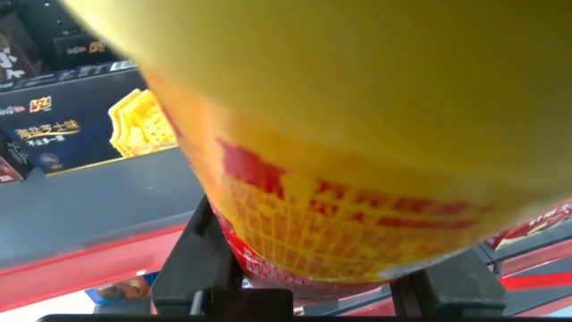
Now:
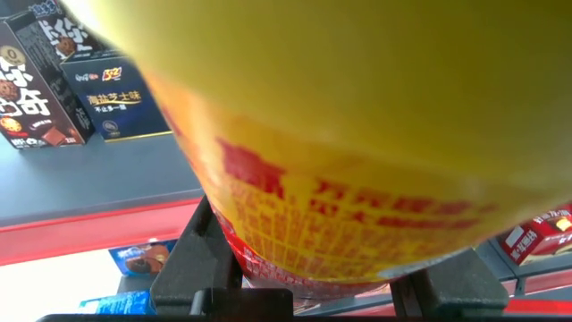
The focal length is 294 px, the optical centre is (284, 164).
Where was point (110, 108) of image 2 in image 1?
[45, 141]
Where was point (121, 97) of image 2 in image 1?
[56, 127]
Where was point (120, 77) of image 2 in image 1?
[50, 107]
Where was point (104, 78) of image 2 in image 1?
[31, 109]
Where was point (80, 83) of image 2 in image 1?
[5, 117]
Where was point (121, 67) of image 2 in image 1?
[50, 96]
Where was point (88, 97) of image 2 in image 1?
[18, 131]
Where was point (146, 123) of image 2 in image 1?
[90, 152]
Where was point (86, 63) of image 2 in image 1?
[8, 94]
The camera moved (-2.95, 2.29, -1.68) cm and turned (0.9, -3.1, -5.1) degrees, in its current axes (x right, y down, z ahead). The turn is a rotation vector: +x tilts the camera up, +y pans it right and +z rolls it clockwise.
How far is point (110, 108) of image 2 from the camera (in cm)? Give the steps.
Match in image 1: (45, 141)
Lens distortion: small
Corrected for the turn = (45, 141) rotated by (-0.9, 3.1, 5.1) degrees = (73, 127)
Shift in x = 73 - 110 = -37 px
Pixels from centre = 73 - 284 = -211 px
Depth = (focal length * move right - pixels from centre * move ahead) / shift = (294 * (-2.95) - (-211) * (-1.68)) / (-37) = (-867.3 - 354.48) / (-37) = -1221.78 / (-37) = 33.0 cm
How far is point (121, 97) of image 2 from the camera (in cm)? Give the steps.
Match in image 1: (56, 127)
Lens distortion: small
Corrected for the turn = (56, 127) rotated by (-0.9, 3.1, 5.1) degrees = (85, 114)
Shift in x = 85 - 121 = -36 px
Pixels from centre = 85 - 284 = -199 px
Depth = (focal length * move right - pixels from centre * move ahead) / shift = (294 * (-2.95) - (-199) * (-1.68)) / (-36) = (-867.3 - 334.32) / (-36) = -1201.62 / (-36) = 33.4 cm
